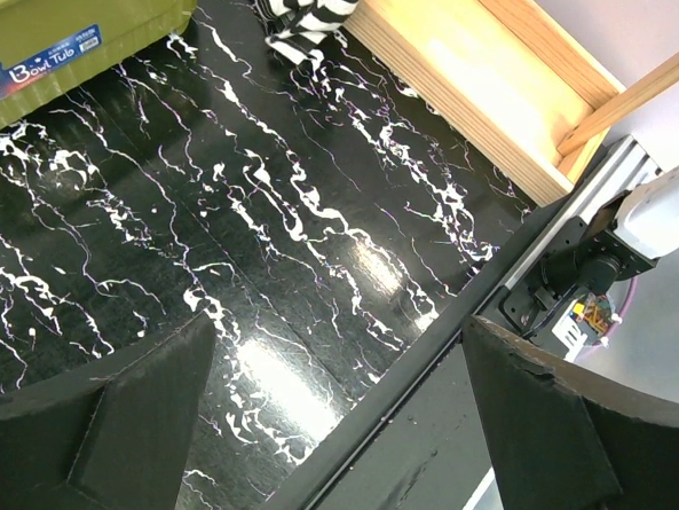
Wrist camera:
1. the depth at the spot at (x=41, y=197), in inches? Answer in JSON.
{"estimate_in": 17.2}
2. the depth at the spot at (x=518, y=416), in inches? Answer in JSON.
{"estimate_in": 4.1}
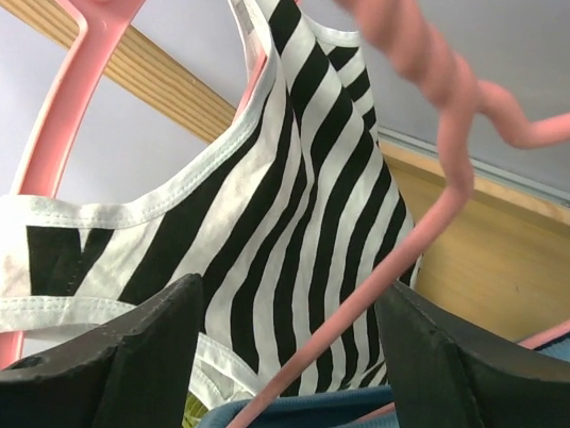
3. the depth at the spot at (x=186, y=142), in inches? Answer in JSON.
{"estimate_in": 23.8}
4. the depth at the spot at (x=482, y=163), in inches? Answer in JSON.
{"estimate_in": 20.7}
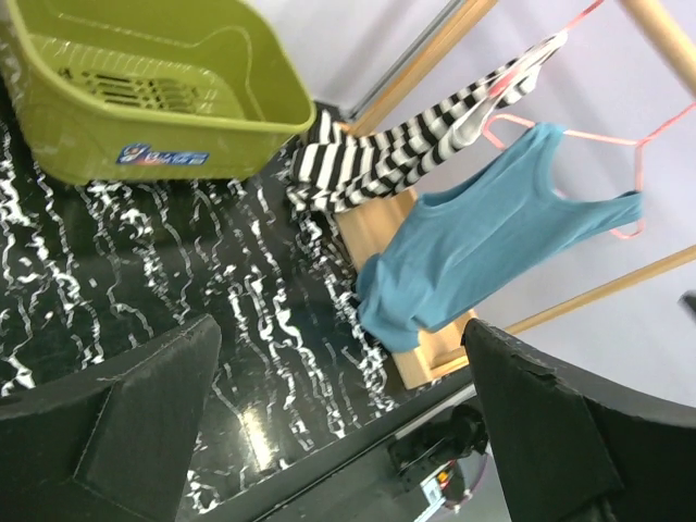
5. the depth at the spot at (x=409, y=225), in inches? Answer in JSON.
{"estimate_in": 26.5}
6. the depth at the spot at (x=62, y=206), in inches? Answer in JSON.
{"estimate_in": 20.6}
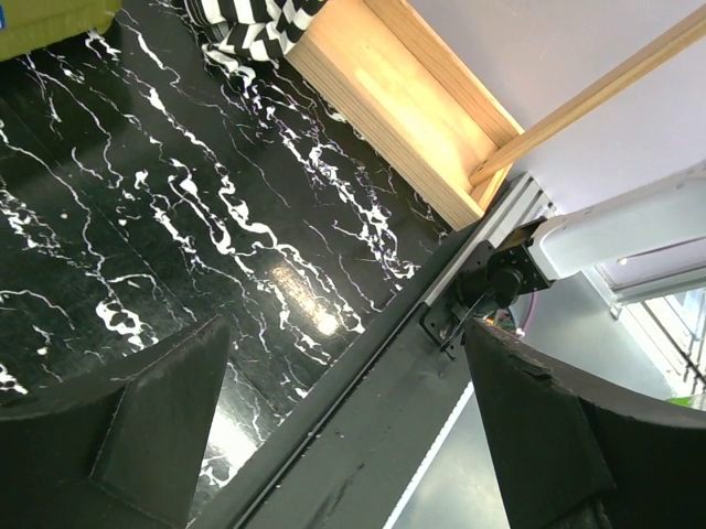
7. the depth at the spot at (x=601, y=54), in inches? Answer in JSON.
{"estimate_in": 24.7}
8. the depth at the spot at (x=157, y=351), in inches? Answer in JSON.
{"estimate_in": 4.2}
